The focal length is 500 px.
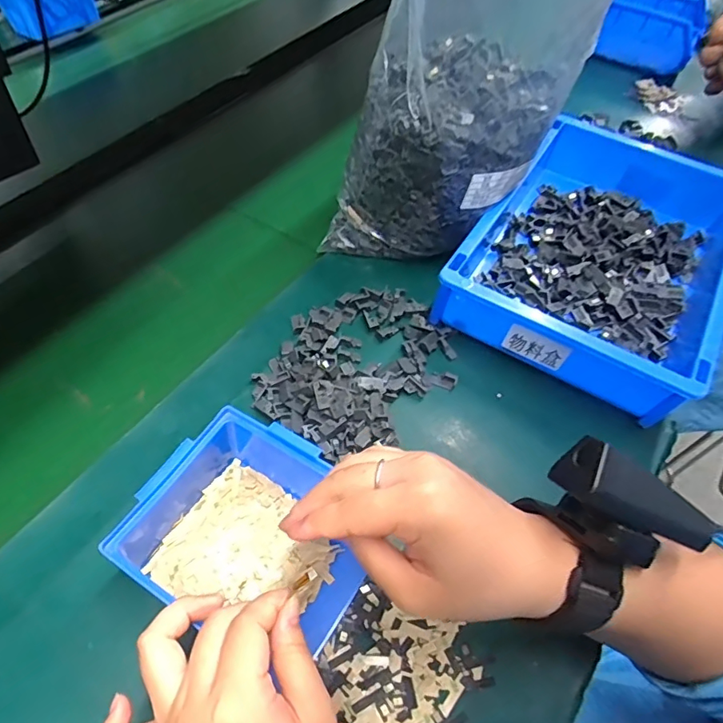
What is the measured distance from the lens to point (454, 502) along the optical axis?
0.227 m

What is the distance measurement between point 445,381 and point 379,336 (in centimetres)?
7.3

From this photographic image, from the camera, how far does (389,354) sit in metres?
0.453

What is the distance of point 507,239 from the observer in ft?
1.756

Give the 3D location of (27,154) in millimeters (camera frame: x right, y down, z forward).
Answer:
(-370, -226, 535)

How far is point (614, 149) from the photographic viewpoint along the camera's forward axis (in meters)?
0.602

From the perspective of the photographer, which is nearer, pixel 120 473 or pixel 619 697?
pixel 120 473

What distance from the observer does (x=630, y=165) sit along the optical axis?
0.604 m

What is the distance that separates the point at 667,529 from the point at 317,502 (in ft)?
0.538

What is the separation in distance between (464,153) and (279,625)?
0.369 meters

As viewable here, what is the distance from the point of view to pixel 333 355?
0.438 m

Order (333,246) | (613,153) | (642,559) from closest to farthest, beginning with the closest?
(642,559) → (333,246) → (613,153)

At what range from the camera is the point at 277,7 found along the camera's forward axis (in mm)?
1423

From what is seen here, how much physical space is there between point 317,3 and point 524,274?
50.59 inches

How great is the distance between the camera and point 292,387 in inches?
15.79

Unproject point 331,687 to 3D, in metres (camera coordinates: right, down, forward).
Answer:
(-0.019, 0.200, 0.286)

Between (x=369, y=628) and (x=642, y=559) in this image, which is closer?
(x=642, y=559)

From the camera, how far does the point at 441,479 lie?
0.760ft

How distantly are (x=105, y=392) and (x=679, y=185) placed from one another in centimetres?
61.8

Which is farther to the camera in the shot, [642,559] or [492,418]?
[492,418]

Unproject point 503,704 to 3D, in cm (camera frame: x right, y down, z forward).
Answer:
(8.6, 21.2, 29.9)

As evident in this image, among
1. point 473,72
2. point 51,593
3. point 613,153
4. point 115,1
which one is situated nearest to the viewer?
point 51,593

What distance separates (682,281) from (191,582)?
0.528 metres
